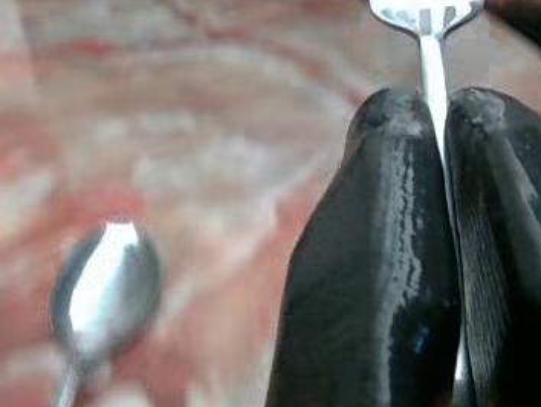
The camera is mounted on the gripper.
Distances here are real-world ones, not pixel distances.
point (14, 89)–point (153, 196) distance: 21 cm
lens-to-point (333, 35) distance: 59 cm
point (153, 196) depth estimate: 34 cm
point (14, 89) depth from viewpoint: 48 cm
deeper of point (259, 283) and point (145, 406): Point (259, 283)
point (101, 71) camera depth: 52 cm
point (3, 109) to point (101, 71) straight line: 9 cm
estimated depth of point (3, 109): 45 cm
